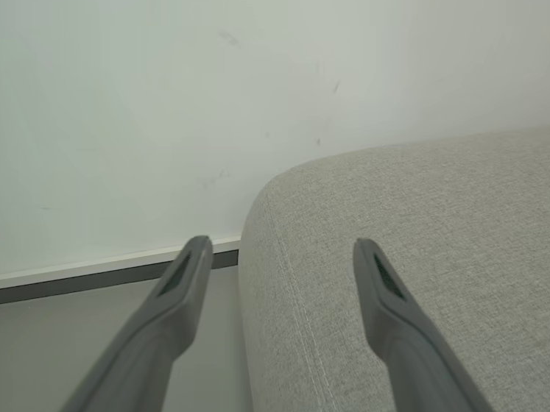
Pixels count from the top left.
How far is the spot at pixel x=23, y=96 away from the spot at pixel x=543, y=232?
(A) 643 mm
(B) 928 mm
A
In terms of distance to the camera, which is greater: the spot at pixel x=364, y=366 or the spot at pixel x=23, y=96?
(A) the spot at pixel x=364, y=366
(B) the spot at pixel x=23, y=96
B
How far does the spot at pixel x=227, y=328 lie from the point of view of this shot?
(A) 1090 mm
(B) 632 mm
B
